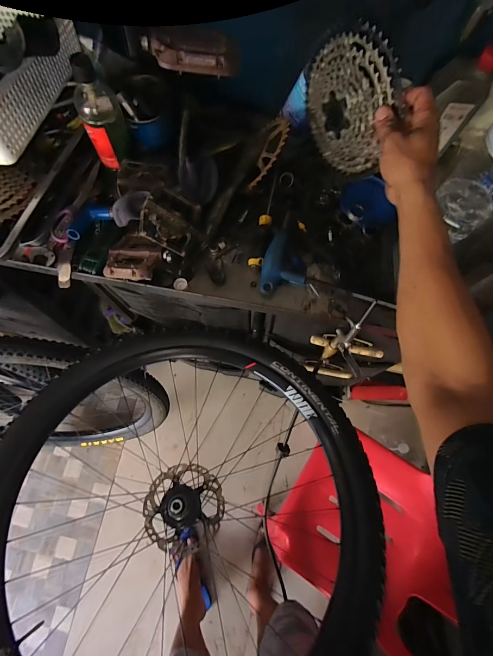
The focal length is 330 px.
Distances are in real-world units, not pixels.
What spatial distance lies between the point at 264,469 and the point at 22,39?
129.8 centimetres

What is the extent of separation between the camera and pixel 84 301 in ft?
3.939

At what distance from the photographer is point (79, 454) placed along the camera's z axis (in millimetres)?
1261

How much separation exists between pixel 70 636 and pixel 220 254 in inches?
54.47

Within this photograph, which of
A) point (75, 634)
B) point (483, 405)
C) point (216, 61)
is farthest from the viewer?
point (75, 634)

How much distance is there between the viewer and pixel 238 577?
1.158 metres

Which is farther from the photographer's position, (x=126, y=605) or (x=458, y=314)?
(x=126, y=605)

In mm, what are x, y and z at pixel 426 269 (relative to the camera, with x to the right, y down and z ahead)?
(204, -66, 369)

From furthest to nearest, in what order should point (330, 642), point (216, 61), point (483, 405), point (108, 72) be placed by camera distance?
point (108, 72)
point (330, 642)
point (216, 61)
point (483, 405)

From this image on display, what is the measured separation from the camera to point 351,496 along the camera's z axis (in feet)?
1.995

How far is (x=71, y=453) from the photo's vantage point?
4.148 feet

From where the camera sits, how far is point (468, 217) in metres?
0.559

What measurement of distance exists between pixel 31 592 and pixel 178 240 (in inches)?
53.88

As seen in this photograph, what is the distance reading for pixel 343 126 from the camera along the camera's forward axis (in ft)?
1.578

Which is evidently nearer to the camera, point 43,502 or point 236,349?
point 236,349

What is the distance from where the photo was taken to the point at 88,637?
1082 millimetres

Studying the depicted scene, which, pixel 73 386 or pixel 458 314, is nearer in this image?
pixel 458 314

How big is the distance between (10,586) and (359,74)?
5.562ft

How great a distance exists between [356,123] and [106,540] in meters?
1.457

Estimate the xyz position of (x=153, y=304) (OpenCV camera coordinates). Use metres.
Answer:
(-0.193, -0.048, 0.674)

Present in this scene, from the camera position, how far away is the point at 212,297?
0.542m

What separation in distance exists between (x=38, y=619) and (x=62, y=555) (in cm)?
17.3

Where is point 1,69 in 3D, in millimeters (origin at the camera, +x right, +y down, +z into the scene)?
(-321, -339, 426)
